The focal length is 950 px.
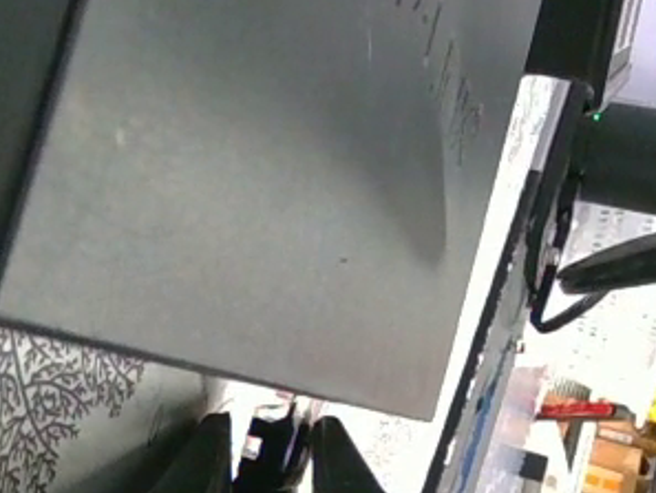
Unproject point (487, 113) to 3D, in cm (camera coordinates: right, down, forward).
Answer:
(2.9, -2.4, 17.6)

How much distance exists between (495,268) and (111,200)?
39.8 cm

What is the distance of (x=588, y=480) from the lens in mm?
4149

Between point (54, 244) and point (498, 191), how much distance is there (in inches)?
14.06

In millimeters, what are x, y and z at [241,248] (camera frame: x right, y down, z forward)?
(-7, 0, 80)

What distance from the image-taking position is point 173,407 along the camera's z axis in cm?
13.4

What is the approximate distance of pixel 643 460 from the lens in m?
4.207

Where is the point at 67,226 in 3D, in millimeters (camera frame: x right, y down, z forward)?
(-15, -1, 54)

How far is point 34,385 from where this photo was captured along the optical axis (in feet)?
0.325

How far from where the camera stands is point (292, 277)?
0.308ft

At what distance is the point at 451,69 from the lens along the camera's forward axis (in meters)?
0.143

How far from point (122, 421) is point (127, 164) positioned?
68mm

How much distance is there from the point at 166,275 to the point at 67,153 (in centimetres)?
1.7

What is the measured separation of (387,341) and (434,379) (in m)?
0.049

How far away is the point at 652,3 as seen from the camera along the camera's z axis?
2.810 ft

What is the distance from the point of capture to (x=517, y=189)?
0.456 m

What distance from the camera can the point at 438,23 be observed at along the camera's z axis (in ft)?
0.426
